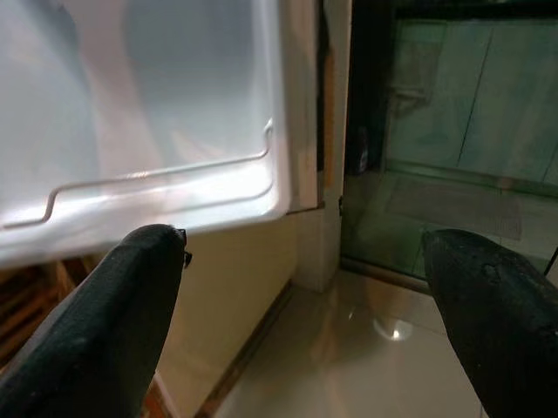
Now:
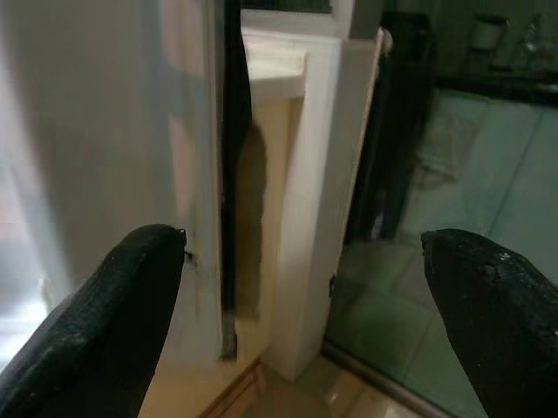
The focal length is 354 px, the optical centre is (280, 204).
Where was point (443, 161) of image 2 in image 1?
[414, 85]
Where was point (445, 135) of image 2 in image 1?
[412, 61]
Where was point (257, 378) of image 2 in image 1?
[292, 297]
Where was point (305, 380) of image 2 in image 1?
[331, 292]
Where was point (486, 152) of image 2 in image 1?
[449, 70]
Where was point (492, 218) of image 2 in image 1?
[462, 126]
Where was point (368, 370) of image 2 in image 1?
[380, 274]
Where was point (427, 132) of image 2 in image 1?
[397, 62]
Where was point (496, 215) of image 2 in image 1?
[465, 123]
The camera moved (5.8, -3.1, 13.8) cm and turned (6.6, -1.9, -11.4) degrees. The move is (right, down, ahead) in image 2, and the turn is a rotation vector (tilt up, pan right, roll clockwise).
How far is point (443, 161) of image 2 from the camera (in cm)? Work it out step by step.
In image 1: (414, 85)
Lens distortion: small
Corrected for the turn = (414, 85) rotated by (-6.6, 1.9, 11.4) degrees = (440, 157)
Shift in y = 157 - 161 = -4 px, too small to triangulate
Estimated depth ≈ 84.6 cm
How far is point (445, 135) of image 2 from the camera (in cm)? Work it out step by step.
In image 1: (412, 61)
Lens distortion: small
Corrected for the turn = (412, 61) rotated by (-6.6, 1.9, 11.4) degrees = (442, 134)
Shift in x = 442 - 445 = -3 px, too small to triangulate
Estimated depth ≈ 82.6 cm
